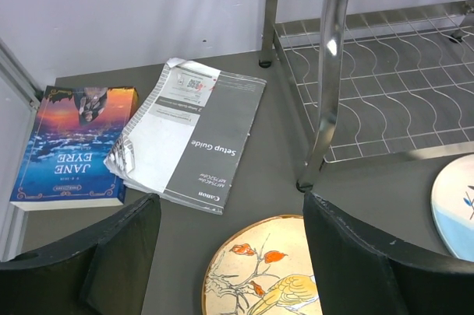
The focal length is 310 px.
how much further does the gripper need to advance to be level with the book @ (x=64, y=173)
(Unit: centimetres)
About 18.2 cm
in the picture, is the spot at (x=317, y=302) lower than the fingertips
Yes
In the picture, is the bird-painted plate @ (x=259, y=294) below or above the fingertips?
Below
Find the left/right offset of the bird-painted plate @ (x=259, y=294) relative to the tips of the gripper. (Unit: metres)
0.036 m to the right
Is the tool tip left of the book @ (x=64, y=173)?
No
